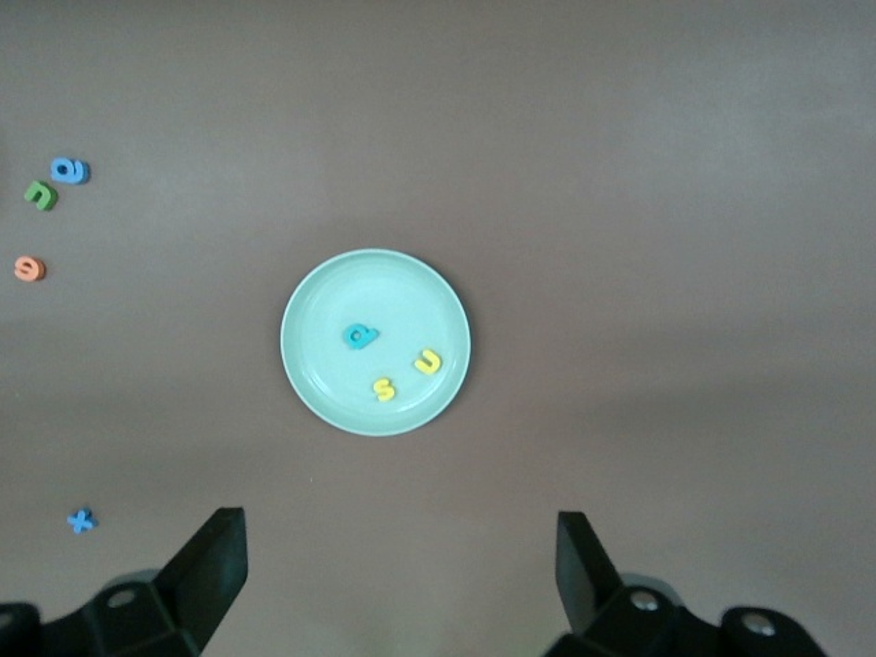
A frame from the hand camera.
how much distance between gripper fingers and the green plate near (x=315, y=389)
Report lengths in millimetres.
434
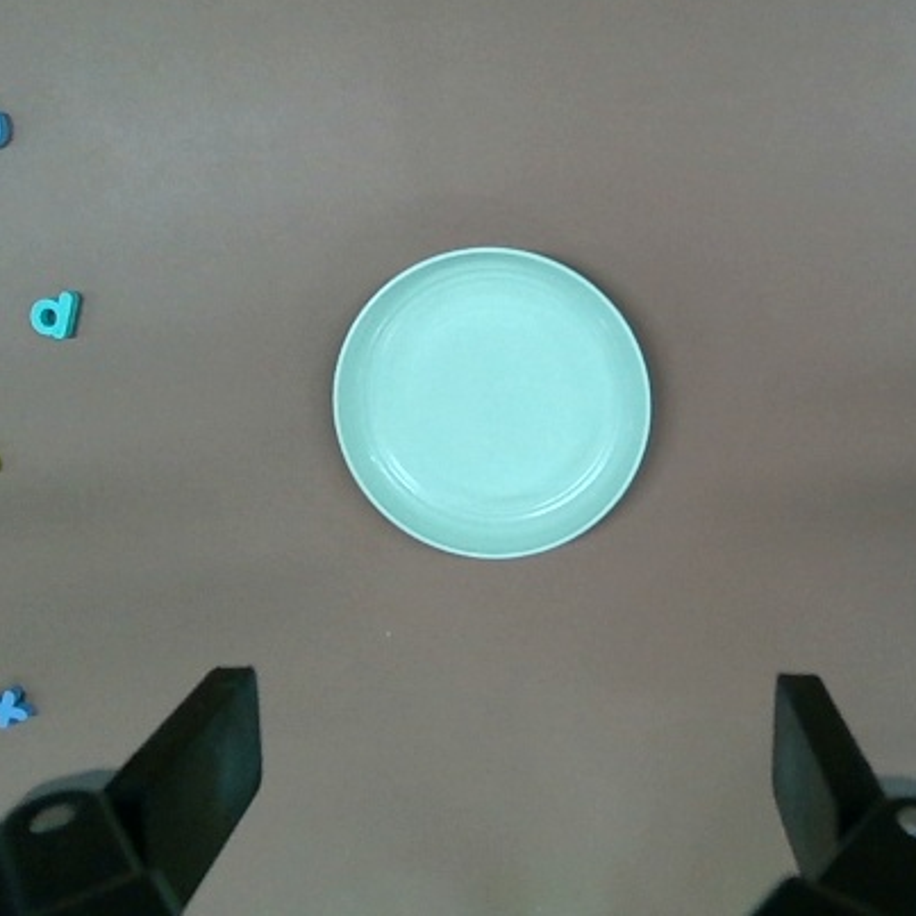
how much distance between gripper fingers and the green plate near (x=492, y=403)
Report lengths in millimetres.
410
